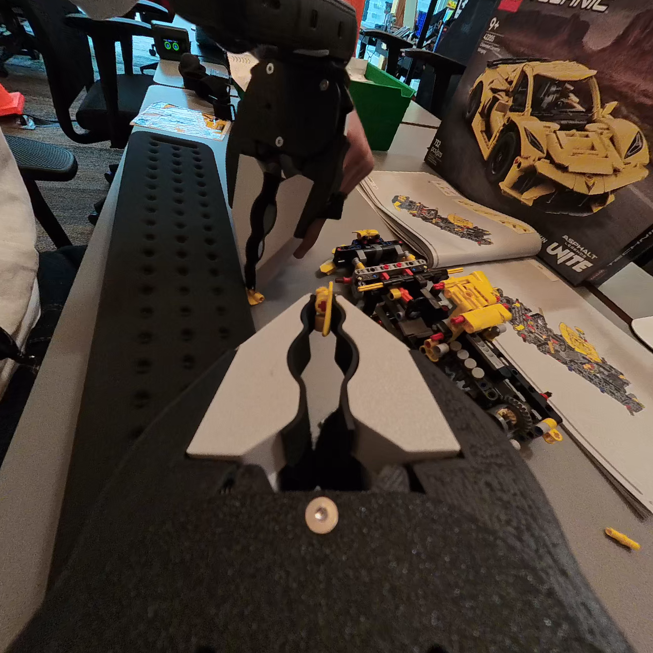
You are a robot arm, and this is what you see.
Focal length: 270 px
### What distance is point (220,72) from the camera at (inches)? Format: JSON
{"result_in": 25.8}

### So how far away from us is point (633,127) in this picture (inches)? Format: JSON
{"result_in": 11.8}

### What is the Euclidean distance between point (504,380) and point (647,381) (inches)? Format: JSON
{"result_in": 8.1}

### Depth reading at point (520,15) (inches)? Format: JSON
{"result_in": 15.0}

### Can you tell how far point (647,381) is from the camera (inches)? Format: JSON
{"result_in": 10.8}

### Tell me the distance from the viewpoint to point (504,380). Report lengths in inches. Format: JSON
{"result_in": 8.0}

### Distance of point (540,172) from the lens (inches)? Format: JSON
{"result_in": 15.1}

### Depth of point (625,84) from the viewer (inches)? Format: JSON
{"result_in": 11.8}

